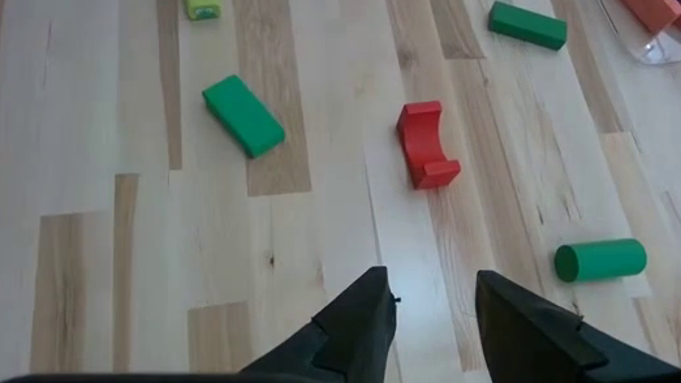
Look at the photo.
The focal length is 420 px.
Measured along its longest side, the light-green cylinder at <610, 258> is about seven centimetres.
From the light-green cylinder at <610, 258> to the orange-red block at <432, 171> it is fifteen centimetres.
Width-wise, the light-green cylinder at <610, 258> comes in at three centimetres.
